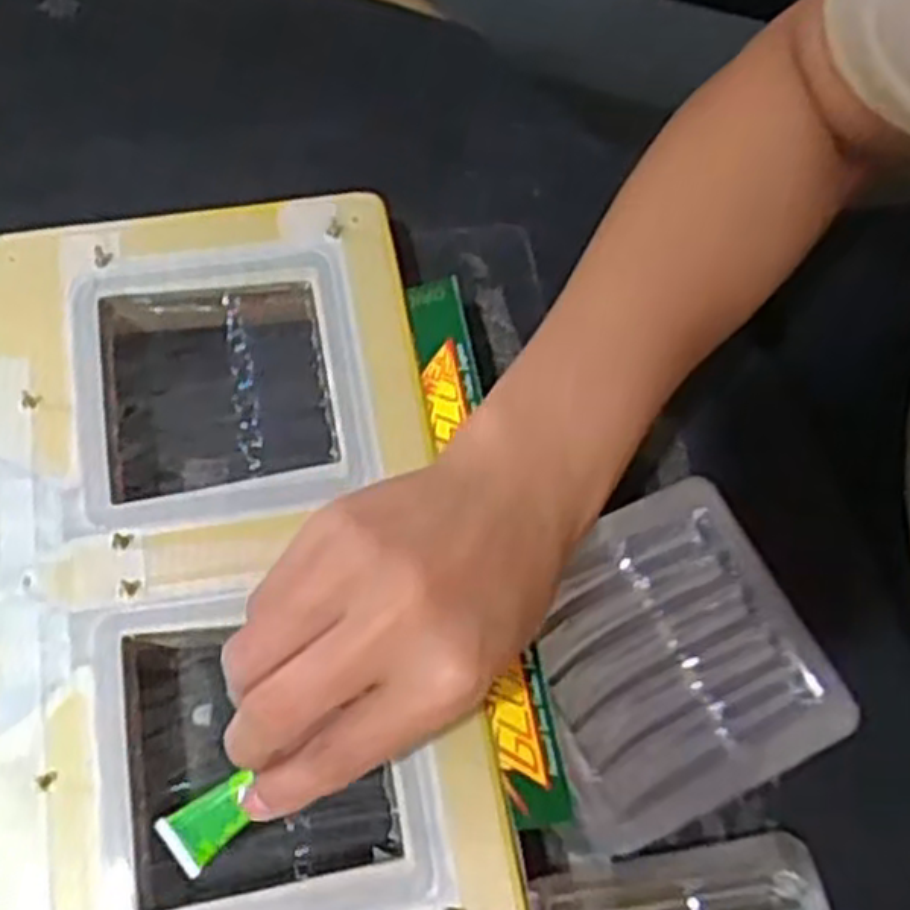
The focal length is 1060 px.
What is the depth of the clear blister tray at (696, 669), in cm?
38.7
